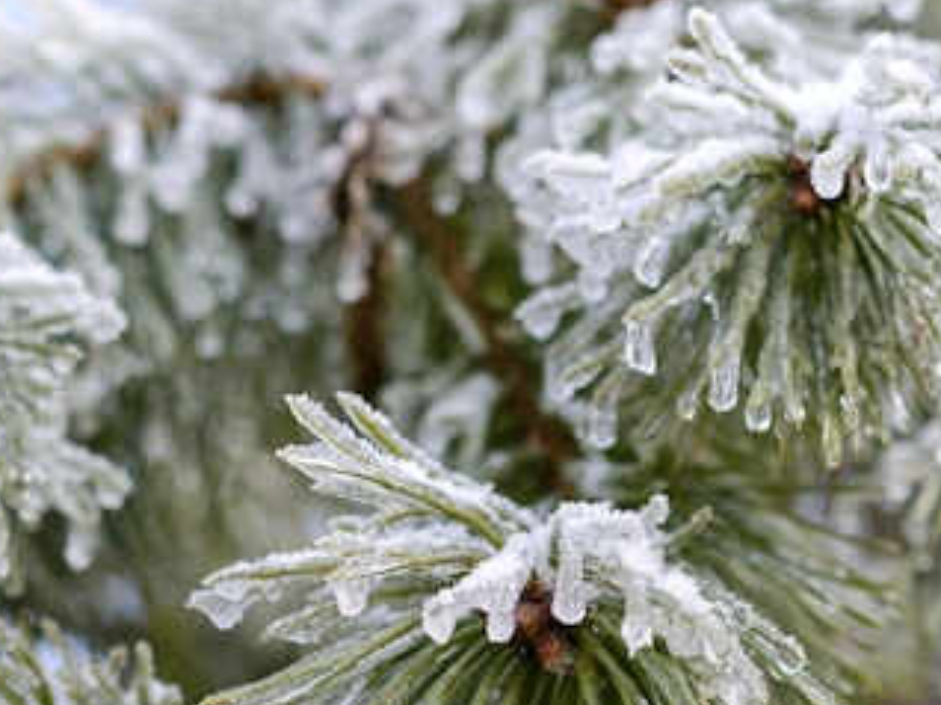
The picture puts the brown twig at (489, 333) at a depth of 37.9cm.
